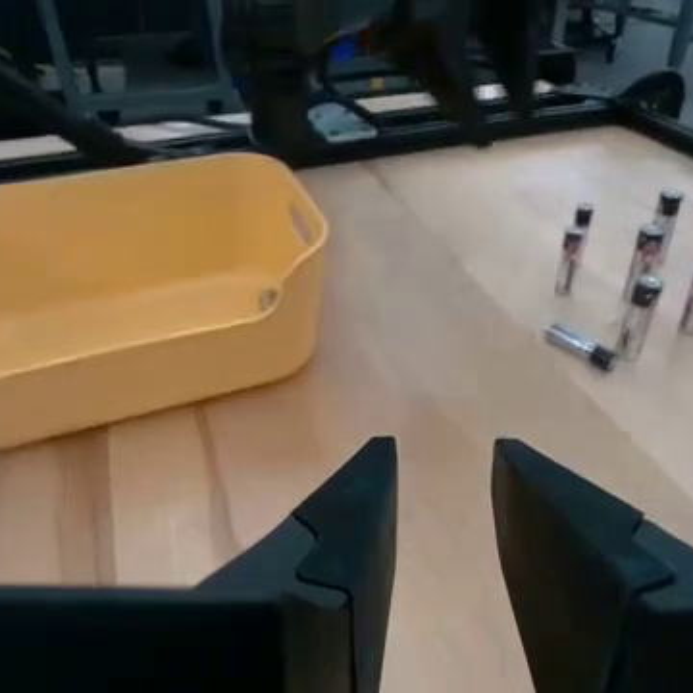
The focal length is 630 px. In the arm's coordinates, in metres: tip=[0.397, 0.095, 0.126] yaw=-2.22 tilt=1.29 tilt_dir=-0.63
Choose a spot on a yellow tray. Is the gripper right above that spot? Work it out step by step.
Yellow tray: at (85, 289)
Spot straight below the gripper: below the picture
Error right in the picture ~ -0.207 m
Error up in the picture ~ 0.255 m
Picture right, in the arm's axes = (cos(yaw), sin(yaw)) = (cos(-2.22), sin(-2.22)) = (-0.605, -0.797)
Picture up, in the arm's axes = (-sin(yaw), cos(yaw)) = (0.797, -0.605)
Move = error right * picture right + error up * picture up = -0.207 * (-0.605, -0.797) + 0.255 * (0.797, -0.605) = (0.328, 0.011) m
Target = tip + move = (0.397, 0.095) + (0.328, 0.011) = (0.725, 0.106) m
Length of the move = sqrt(0.328**2 + 0.011**2) = 0.328 m
Lined up (within 0.02 m)? 0.328 >= 0.02, so no
